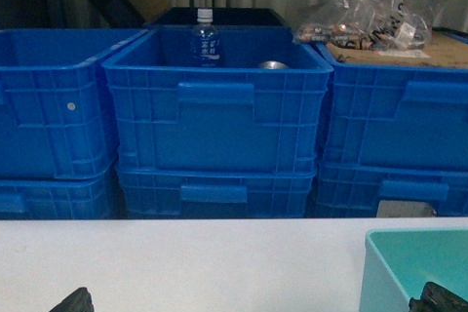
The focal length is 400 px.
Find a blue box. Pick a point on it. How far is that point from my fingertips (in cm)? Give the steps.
Where the fingertips would meet: pixel (257, 294), depth ≈ 10.0 cm
Blue box: pixel (238, 116), depth ≈ 55.8 cm
Forward = object depth - fingertip depth = 55.8 - 10.0 = 45.8 cm
Right of the fingertips ≈ 1.3 cm
Down from the fingertips ≈ -14.8 cm
Distance = √(forward² + right² + down²) = √(45.8² + 1.3² + (-14.8)²) = 48.1 cm
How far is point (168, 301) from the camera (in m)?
0.445
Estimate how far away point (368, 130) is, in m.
0.607
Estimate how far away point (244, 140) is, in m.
0.580
